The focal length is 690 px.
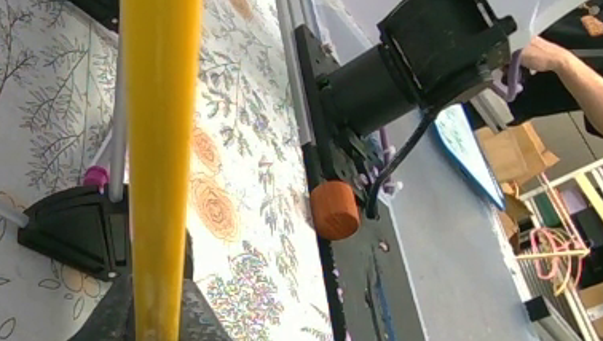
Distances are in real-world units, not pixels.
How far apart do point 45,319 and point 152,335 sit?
14.5 centimetres

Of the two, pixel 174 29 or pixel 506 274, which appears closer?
pixel 174 29

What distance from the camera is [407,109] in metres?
0.59

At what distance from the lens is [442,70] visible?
54.1 centimetres

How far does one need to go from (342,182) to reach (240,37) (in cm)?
14.1

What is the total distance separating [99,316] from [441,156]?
0.88 meters

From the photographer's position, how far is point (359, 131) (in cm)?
59.7

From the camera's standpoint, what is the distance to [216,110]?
1.412ft

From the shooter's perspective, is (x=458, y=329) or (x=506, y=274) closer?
(x=458, y=329)

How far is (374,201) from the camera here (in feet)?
1.86

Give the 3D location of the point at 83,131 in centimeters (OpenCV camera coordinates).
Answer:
(-9.7, -1.8, 29.6)

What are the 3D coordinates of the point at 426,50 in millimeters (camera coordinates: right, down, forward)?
(89, -89, 545)

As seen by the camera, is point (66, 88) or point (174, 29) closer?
point (174, 29)

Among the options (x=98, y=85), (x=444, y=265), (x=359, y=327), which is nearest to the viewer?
(x=98, y=85)

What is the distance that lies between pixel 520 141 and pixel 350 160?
11.260 ft

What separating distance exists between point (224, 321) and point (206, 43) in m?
0.22

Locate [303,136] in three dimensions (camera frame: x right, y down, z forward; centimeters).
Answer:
(-0.1, -2.6, 54.4)

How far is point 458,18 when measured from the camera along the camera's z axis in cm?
53.9

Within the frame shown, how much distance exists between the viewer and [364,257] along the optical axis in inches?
20.35

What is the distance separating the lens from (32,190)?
0.813 ft

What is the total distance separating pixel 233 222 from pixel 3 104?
0.15 metres

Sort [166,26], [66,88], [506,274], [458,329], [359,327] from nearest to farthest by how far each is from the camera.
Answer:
[166,26] < [66,88] < [359,327] < [458,329] < [506,274]

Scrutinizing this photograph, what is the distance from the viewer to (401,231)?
0.63 m
